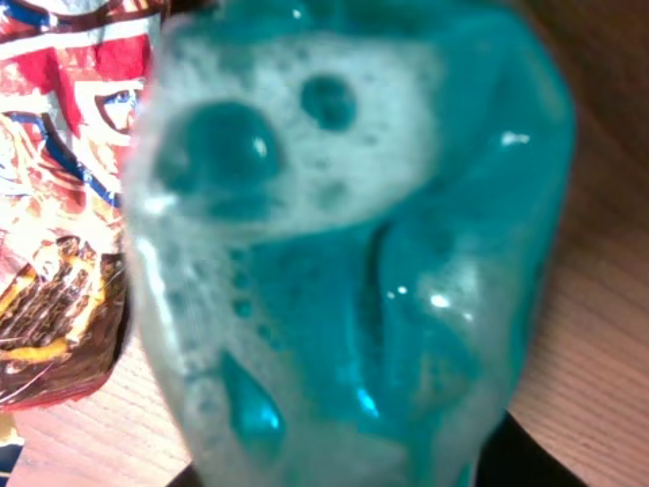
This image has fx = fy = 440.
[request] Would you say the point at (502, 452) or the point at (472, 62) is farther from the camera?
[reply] Of the two, the point at (502, 452) and the point at (472, 62), the farther is the point at (472, 62).
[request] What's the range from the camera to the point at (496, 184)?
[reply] The depth of the point at (496, 184) is 8.9 cm.
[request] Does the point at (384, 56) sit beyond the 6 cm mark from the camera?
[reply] Yep
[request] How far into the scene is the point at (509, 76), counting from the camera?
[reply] The range from the camera to the point at (509, 76) is 8.2 cm.
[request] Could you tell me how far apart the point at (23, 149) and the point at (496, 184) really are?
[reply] In the real scene, the point at (23, 149) and the point at (496, 184) are separated by 8.7 cm, point to point.
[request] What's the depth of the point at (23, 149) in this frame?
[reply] The point at (23, 149) sits 7.6 cm from the camera.
